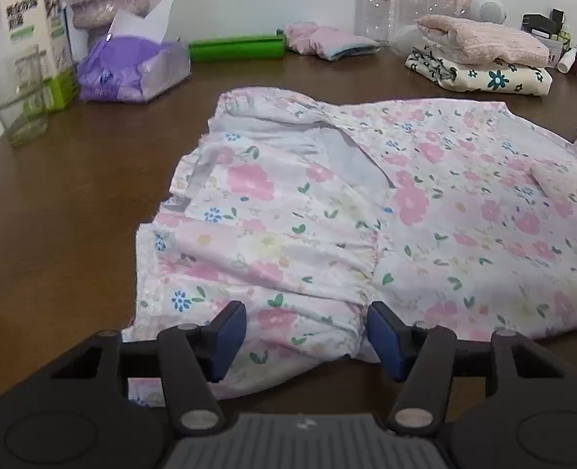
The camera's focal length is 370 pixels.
> please estimate depth for the green roll
Answer in cm. A rough figure will do. Write numbers in words.
Fifty-one centimetres.
> Point to the pink floral garment.
(411,205)
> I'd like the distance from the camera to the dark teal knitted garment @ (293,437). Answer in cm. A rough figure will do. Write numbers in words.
Not found.
> From where this photo was taken, how far away is the spot at (124,233) in cm? A rough figure will do. Write numbers in words.
Twenty-three centimetres.
